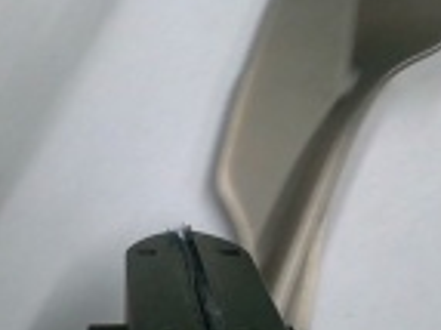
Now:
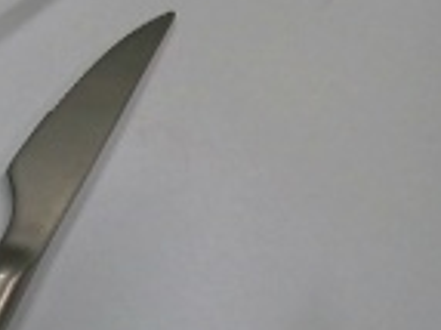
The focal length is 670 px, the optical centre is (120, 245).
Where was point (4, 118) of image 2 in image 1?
[198, 89]
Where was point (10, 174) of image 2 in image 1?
[241, 192]
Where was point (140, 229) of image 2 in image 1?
[439, 258]
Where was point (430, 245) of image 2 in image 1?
out of view
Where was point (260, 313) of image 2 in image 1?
out of view
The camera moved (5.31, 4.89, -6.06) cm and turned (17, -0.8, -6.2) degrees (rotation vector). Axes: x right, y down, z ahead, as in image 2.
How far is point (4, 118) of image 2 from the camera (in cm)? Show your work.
Same point in image 1: (198, 89)
Lens distortion: small
Corrected for the turn = (198, 89) rotated by (-17, 0.8, 6.2) degrees = (211, 300)
Shift in x = 211 − 4 = 207 px
Pixels from centre = 211 − 120 = 91 px
Depth = (focal length × move right − pixels from centre × move ahead) / shift = (670 × 5.31 − 91 × (-6.06)) / 207 = (3557.7 − (-551.46)) / 207 = 4109.16 / 207 = 19.9 cm
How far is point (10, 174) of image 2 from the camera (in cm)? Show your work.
Same point in image 1: (241, 192)
Lens distortion: small
Corrected for the turn = (241, 192) rotated by (-17, 0.8, 6.2) degrees = (248, 407)
Shift in x = 248 − 10 = 238 px
Pixels from centre = 248 − 120 = 128 px
Depth = (focal length × move right − pixels from centre × move ahead) / shift = (670 × 5.31 − 128 × (-6.06)) / 238 = (3557.7 − (-775.68)) / 238 = 4333.38 / 238 = 18.2 cm
